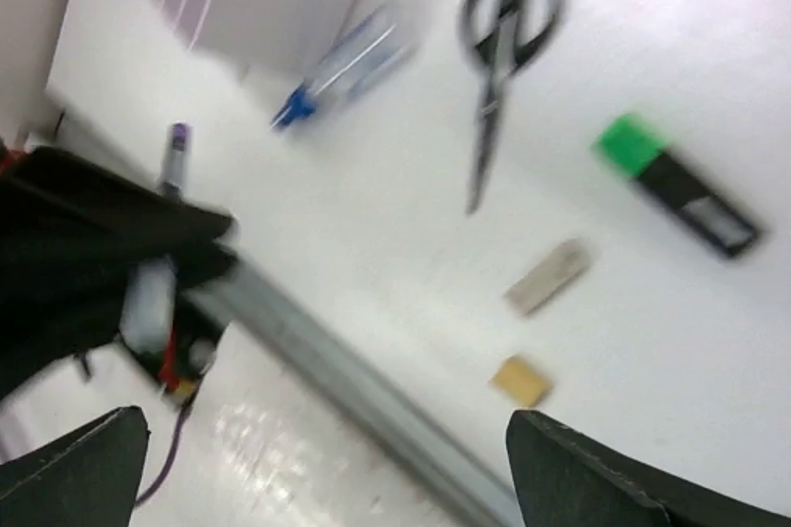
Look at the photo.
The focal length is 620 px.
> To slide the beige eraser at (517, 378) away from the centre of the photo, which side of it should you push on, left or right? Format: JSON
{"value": "left"}
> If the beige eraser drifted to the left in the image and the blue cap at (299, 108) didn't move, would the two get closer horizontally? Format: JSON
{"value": "yes"}
